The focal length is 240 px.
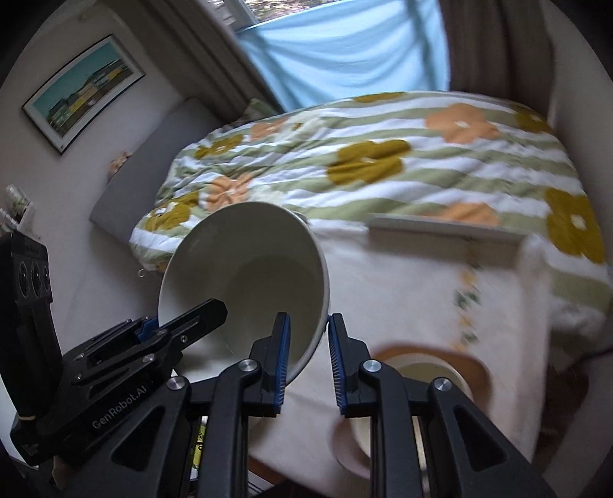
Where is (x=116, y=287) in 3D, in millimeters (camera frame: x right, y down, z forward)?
(-1050, 150, 975)

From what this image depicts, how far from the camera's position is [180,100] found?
1.147 metres

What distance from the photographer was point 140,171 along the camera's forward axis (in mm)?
981

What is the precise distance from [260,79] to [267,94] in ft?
0.423

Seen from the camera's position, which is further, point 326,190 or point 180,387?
point 326,190

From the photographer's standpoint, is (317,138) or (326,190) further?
(317,138)

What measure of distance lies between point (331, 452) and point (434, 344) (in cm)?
18.2

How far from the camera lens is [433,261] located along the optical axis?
287 mm

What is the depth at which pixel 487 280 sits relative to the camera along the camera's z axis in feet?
0.783

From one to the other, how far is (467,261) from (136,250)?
115.7 cm

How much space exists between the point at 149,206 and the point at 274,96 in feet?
3.346

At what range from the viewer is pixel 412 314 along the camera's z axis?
0.877 feet

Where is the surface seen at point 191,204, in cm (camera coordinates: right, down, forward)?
(-50.2, -24.3, 92.1)

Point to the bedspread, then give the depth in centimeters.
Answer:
(383,161), 66.5 centimeters

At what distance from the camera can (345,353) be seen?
82 mm

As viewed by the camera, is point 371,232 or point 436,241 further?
point 371,232

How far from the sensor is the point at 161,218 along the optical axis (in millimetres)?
890

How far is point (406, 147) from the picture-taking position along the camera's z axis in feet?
2.148

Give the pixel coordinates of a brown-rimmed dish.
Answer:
(433,367)
